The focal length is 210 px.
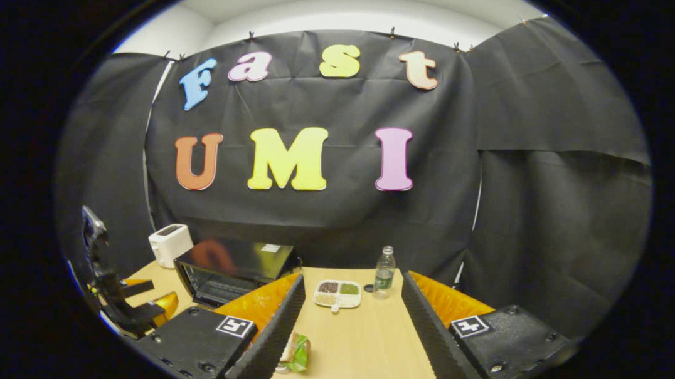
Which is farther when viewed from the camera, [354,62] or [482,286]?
[354,62]

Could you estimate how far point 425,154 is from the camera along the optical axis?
77.3 cm

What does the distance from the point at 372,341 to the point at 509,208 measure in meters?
0.711

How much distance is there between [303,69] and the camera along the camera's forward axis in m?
0.755

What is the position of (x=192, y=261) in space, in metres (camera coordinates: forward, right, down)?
(0.434, -0.430, 0.229)

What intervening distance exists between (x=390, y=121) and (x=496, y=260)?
0.797 m

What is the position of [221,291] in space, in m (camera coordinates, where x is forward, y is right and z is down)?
(0.481, -0.381, 0.362)

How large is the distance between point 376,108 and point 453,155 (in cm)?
41.0

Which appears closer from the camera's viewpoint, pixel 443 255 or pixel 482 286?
pixel 482 286

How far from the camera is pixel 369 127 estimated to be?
2.553 feet

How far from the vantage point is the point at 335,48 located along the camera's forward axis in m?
0.753

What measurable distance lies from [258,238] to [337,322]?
0.502 metres

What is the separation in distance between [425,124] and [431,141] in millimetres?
87

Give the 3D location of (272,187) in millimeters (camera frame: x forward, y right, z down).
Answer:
(792, -266, -10)

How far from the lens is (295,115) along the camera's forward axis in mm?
779

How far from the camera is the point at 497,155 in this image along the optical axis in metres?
0.629

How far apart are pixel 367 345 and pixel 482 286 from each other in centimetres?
60.8

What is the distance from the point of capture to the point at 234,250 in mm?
563

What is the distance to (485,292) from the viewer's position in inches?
22.31

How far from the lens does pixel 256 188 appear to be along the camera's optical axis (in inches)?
30.74
